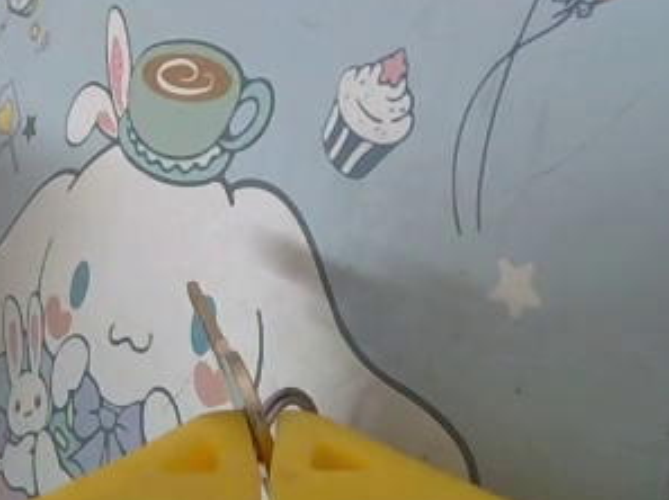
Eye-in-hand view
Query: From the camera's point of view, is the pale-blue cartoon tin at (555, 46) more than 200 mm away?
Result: no
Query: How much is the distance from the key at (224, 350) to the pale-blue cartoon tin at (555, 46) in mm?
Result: around 59 mm
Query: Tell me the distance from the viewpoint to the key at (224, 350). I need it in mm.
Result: around 121 mm
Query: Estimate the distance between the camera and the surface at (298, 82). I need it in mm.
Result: around 120 mm
